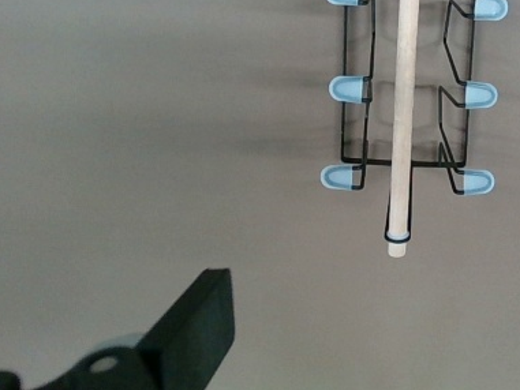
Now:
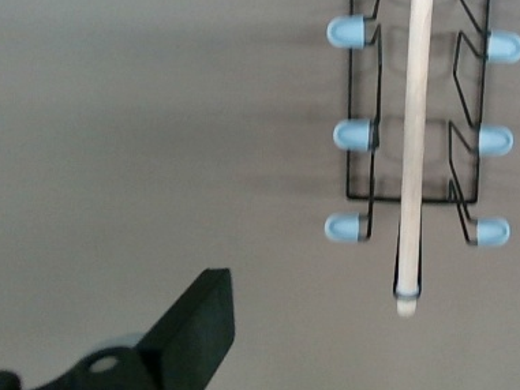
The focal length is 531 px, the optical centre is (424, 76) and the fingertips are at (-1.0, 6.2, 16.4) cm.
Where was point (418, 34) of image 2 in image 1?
out of view
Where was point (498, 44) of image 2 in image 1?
[484, 3]
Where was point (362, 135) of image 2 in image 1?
[356, 89]
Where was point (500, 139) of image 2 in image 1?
[485, 94]
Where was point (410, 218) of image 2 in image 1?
[400, 164]
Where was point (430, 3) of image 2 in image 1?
out of view
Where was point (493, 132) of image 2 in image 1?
[479, 88]
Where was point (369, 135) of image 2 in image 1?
[362, 90]
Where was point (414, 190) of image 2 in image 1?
[404, 137]
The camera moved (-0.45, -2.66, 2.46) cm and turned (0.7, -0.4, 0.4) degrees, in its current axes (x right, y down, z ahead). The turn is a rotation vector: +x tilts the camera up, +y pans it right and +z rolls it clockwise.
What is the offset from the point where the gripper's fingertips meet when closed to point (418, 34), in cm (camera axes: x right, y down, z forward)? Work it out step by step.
Match in image 1: out of view, so can't triangulate
Depth ≈ 34.3 cm
Right of the camera = (x - centre x) * depth / focal length = (418 - 424) * 34.3 / 531 = -0.4 cm
Down from the camera = (y - centre y) * depth / focal length = (34 - 76) * 34.3 / 531 = -2.7 cm
Offset = (right, down, depth) - fingertips = (-0.4, -2.7, 34.3) - (-1.0, 6.2, 16.4) = (0.6, -8.9, 17.9) cm
If I closed now, would that point be between the fingertips? no
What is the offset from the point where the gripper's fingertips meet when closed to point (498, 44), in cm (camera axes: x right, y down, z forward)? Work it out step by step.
Match in image 1: (484, 3)
Lens distortion: small
With the camera's turn undone = (484, 3) rotated by (-0.7, 0.4, -0.4) degrees = (487, 9)
Disparity in y = 9 - 44 = -35 px
Pixels from centre = 9 - 76 = -67 px
Depth = (focal length * move down - pixels from centre * move ahead) / disparity = (531 * (-2.66) - (-67) * 2.46) / (-35) = (-1412.46 - (-164.82)) / (-35) = -1247.64 / (-35) = 35.6 cm
Right of the camera = (x - centre x) * depth / focal length = (498 - 424) * 35.6 / 531 = 5.0 cm
Down from the camera = (y - centre y) * depth / focal length = (44 - 76) * 35.6 / 531 = -2.1 cm
Offset = (right, down, depth) - fingertips = (5.0, -2.1, 35.6) - (-1.0, 6.2, 16.4) = (6.0, -8.3, 19.2) cm
If I closed now, would that point be between the fingertips? no
